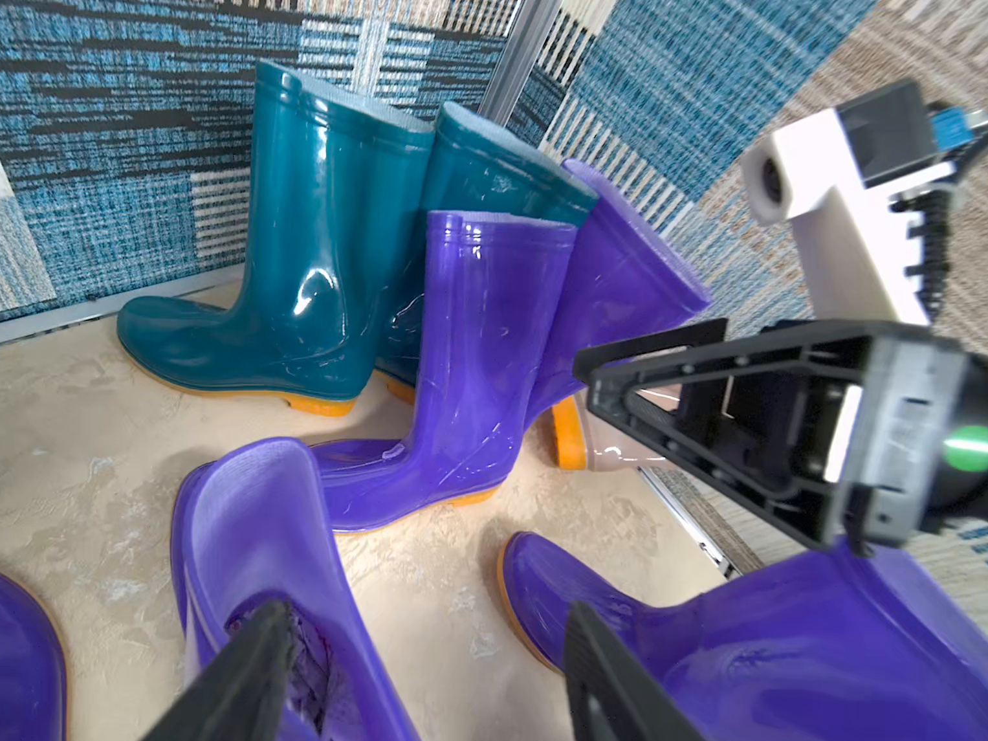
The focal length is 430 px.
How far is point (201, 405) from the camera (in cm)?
42.5
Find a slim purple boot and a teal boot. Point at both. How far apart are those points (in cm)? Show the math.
Slim purple boot: pixel (495, 270), depth ~ 35.0 cm
Teal boot: pixel (340, 152), depth ~ 33.2 cm
Offset across the image ~ 14.5 cm
Depth offset = 35.0 - 33.2 = 1.8 cm
Distance = sqrt(offset across the image**2 + depth offset**2) = sqrt(14.5**2 + 1.8**2) = 14.6 cm
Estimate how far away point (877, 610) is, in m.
0.231
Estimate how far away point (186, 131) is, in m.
0.409
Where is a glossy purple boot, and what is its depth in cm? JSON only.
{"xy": [827, 667], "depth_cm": 25.0}
